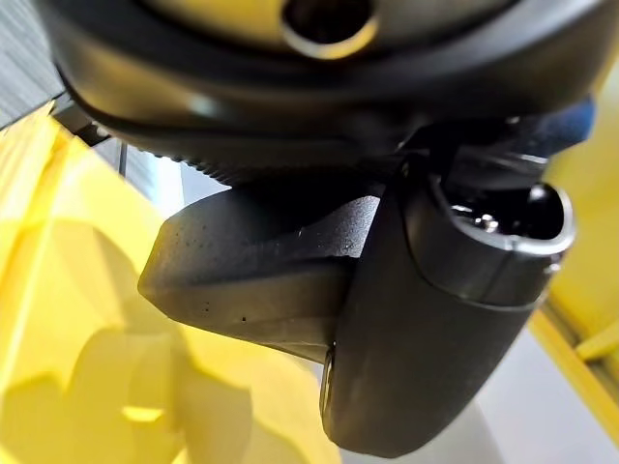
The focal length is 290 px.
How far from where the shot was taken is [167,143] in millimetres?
62

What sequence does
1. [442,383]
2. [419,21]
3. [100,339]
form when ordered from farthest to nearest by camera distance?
[100,339], [442,383], [419,21]

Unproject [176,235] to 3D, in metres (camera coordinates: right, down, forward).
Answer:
(-0.053, -0.003, 0.105)

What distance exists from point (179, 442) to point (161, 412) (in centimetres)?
2.0

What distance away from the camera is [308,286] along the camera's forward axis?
0.257ft

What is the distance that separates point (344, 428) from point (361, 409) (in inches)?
0.51

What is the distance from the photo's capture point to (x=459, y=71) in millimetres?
47

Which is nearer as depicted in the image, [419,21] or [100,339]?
[419,21]

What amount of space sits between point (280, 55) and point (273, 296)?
0.057 meters

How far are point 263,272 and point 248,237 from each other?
0.013 metres

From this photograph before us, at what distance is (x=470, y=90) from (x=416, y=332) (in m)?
0.047

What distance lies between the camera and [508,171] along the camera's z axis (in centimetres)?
5.7

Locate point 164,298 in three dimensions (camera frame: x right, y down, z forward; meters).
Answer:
(-0.053, 0.018, 0.097)

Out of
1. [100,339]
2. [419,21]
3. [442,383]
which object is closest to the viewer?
[419,21]

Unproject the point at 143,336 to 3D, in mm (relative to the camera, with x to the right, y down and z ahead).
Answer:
(-104, 54, 170)

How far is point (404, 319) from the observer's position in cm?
6.3

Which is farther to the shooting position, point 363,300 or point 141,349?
point 141,349

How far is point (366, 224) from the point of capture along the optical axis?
0.075 m

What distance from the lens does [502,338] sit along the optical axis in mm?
61

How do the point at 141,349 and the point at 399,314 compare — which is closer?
the point at 399,314

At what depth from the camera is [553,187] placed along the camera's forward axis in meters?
0.062

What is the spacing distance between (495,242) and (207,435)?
195mm

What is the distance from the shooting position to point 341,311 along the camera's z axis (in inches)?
3.19
